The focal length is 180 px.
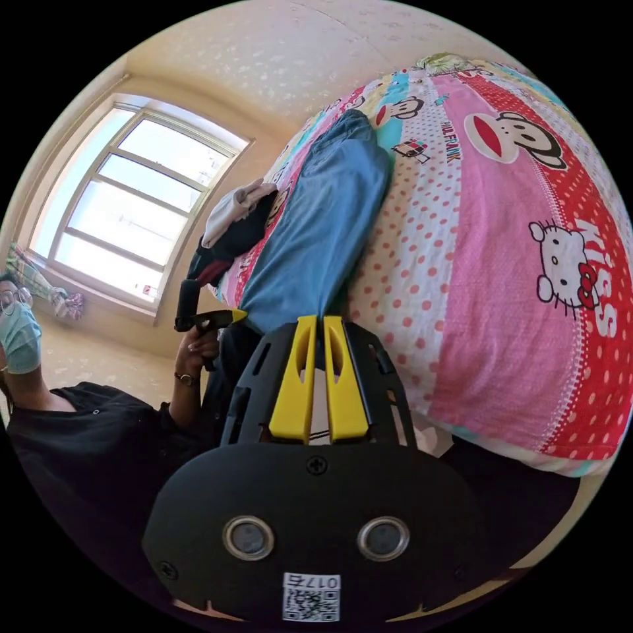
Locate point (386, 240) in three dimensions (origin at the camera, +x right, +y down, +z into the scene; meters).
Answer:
(0.076, -0.090, 0.176)

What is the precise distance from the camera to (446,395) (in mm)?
106

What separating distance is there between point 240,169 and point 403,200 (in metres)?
1.628

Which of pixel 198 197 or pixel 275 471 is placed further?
pixel 198 197

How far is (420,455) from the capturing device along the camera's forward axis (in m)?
0.044

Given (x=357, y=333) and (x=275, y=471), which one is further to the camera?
(x=357, y=333)

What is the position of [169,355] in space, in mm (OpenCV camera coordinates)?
(-1241, 264, 1249)

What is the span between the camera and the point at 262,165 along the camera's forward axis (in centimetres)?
119.1

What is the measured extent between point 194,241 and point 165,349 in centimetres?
92.1

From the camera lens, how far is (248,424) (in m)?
0.060

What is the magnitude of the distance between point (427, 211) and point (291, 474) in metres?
0.224

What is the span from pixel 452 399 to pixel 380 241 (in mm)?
165

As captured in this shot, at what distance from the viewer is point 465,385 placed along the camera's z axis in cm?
9.5

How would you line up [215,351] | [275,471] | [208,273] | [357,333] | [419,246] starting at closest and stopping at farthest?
[275,471]
[357,333]
[419,246]
[215,351]
[208,273]

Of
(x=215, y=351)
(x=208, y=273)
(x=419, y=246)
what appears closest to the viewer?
(x=419, y=246)

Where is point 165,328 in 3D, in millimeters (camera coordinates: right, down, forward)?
(-1220, 34, 1193)

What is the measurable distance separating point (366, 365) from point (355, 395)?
0.057ft

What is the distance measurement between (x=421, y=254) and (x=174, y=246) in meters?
1.693

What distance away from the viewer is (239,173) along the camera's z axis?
1.116 metres

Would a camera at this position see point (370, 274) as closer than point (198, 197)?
Yes

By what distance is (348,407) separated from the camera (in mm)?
66

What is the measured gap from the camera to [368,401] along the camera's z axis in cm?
6.7

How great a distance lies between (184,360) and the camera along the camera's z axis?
12.53 inches
